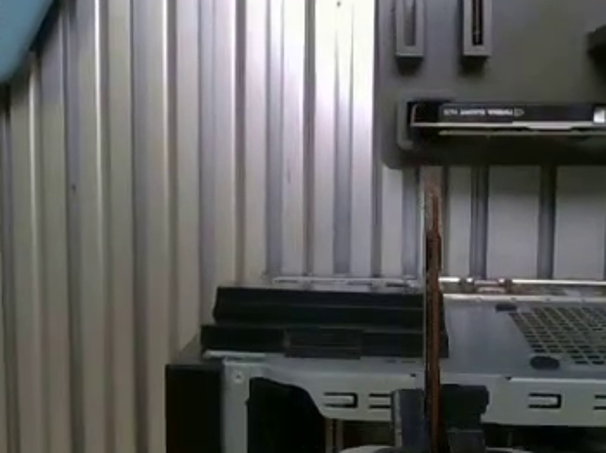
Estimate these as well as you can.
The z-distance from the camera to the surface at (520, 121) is 304 millimetres.
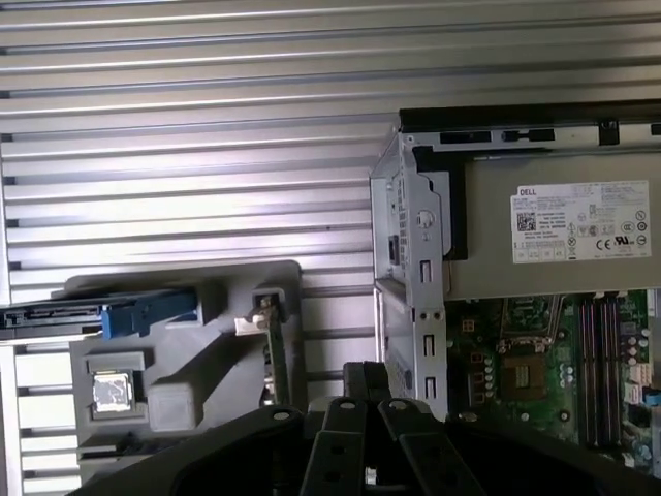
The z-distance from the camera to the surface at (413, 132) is 212 millimetres.
